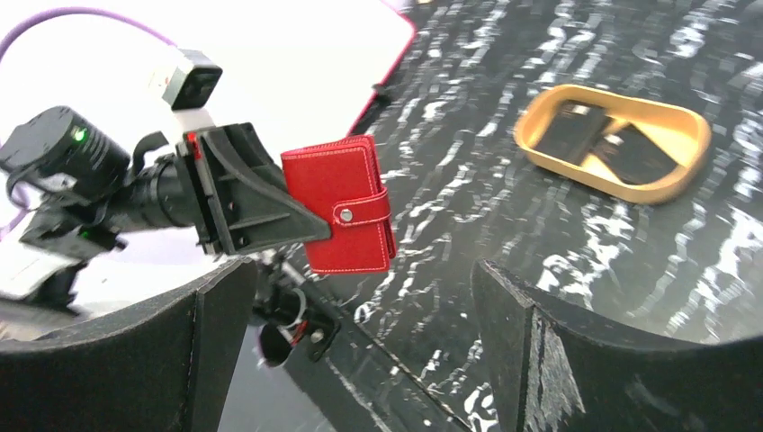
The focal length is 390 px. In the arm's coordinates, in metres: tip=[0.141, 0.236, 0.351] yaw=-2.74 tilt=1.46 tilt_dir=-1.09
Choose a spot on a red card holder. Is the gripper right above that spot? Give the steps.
Red card holder: at (335, 184)
Where the gripper would land: (569, 384)
Offset right in the image ≈ -0.077 m
Offset up in the image ≈ 0.114 m
Image right, in the arm's axes = (cos(yaw), sin(yaw)) = (cos(-2.74), sin(-2.74)) = (-0.920, -0.391)
Image up, in the arm's axes = (-sin(yaw), cos(yaw)) = (0.391, -0.920)
Move = offset right * image right + offset up * image up = -0.077 * (-0.920, -0.391) + 0.114 * (0.391, -0.920) = (0.115, -0.075) m
Target = tip + move = (0.141, 0.236) + (0.115, -0.075) = (0.256, 0.161) m
Distance to move = sqrt(0.115^2 + (-0.075)^2) = 0.137 m
Lined up (within 0.02 m)? 0.137 >= 0.02, so no
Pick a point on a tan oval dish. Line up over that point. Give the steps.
Tan oval dish: at (671, 125)
Where the gripper would land: (569, 384)
Offset right in the image ≈ 0.174 m
Offset up in the image ≈ 0.242 m
Image right, in the arm's axes = (cos(yaw), sin(yaw)) = (cos(-2.74), sin(-2.74)) = (-0.920, -0.391)
Image up, in the arm's axes = (-sin(yaw), cos(yaw)) = (0.391, -0.920)
Move = offset right * image right + offset up * image up = 0.174 * (-0.920, -0.391) + 0.242 * (0.391, -0.920) = (-0.065, -0.291) m
Target = tip + move = (0.141, 0.236) + (-0.065, -0.291) = (0.076, -0.055) m
Distance to move = sqrt((-0.065)^2 + (-0.291)^2) = 0.298 m
Lined up before moving (within 0.02 m)? 0.298 >= 0.02, so no
